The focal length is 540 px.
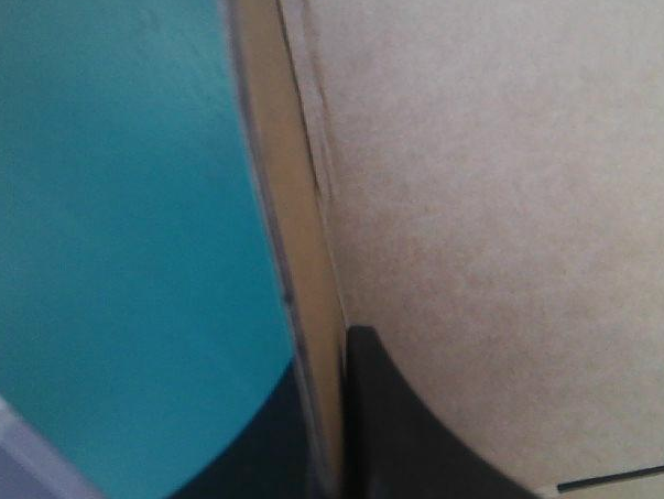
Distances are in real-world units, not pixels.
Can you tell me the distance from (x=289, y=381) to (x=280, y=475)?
0.085 feet

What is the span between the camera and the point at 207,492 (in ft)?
0.211

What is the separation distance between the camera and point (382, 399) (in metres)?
0.087

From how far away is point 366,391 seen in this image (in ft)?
0.294

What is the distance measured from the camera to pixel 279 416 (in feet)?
0.272

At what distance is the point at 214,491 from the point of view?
0.064 meters

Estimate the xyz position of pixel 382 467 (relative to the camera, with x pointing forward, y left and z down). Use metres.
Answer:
(0.069, -0.006, 0.027)

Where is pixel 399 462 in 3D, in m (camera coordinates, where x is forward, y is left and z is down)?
(0.070, -0.008, 0.027)

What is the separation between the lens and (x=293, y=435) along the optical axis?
78mm

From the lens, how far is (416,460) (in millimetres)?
71

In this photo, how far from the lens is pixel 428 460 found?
0.232 feet

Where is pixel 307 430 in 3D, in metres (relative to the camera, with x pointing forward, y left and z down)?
(0.080, 0.003, 0.026)

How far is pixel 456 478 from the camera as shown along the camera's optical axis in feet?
0.217
